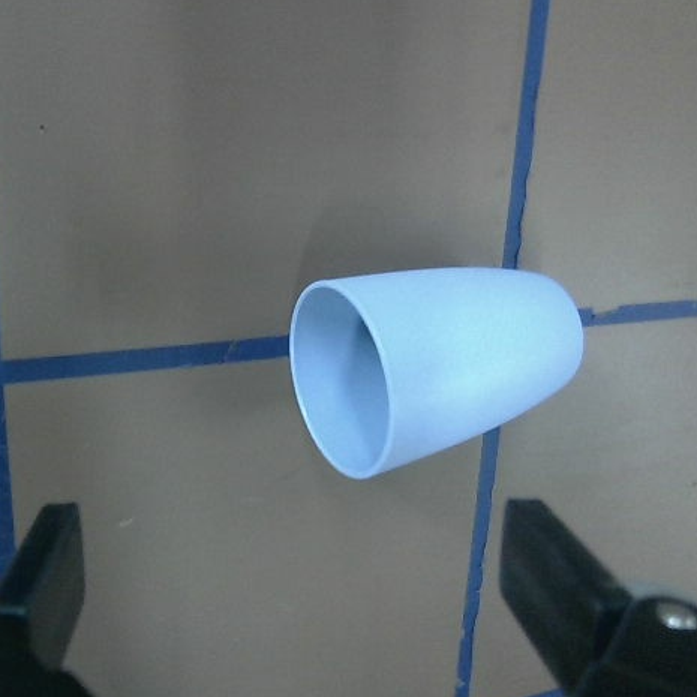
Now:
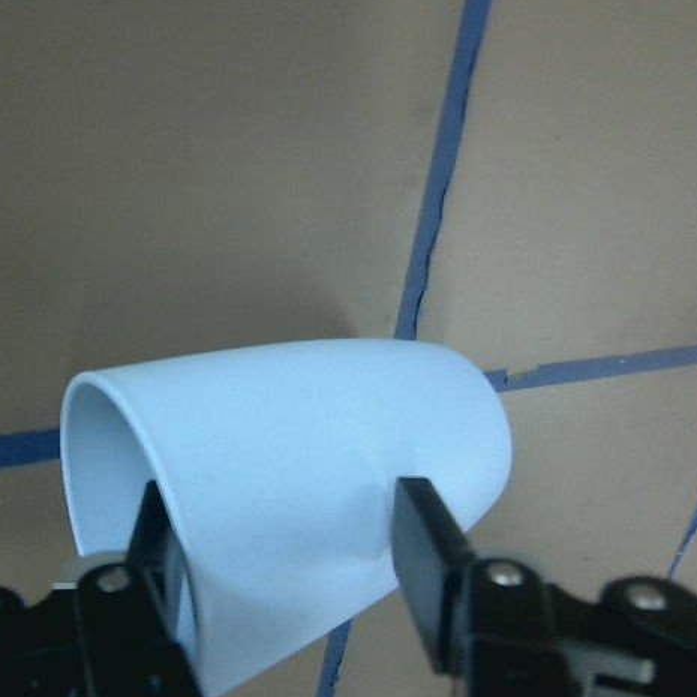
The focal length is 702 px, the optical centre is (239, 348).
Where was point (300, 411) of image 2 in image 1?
[440, 292]
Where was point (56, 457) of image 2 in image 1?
[286, 354]
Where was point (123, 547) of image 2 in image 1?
[331, 410]
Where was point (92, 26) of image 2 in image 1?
[306, 95]
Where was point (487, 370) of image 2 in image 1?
[578, 308]
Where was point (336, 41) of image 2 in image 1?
[444, 89]
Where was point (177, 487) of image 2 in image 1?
[376, 320]
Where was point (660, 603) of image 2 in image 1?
on the gripper
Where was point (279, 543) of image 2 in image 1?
[434, 354]
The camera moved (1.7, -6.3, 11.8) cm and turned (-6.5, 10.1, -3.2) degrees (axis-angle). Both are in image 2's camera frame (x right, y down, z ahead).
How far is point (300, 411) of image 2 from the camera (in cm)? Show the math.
In image 1: (440, 292)
Lens distortion: small
Without the rotation = (440, 292) rotated by (6.5, -10.1, 3.2) degrees = (318, 222)
Disparity in y = 222 − 411 = -189 px
Pixels from centre = 222 − 348 = -126 px
Depth = (focal length × move down − pixels from centre × move ahead) / disparity = (702 × (-6.3) − (-126) × 11.8) / (-189) = (-4422.6 − (-1486.8)) / (-189) = -2935.8 / (-189) = 15.5 cm
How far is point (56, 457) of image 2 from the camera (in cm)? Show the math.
In image 1: (286, 354)
Lens distortion: small
Without the rotation = (286, 354) rotated by (6.5, -10.1, 3.2) degrees = (164, 273)
Disparity in y = 273 − 457 = -184 px
Pixels from centre = 273 − 348 = -75 px
Depth = (focal length × move down − pixels from centre × move ahead) / disparity = (702 × (-6.3) − (-75) × 11.8) / (-184) = (-4422.6 − (-885)) / (-184) = -3537.6 / (-184) = 19.2 cm
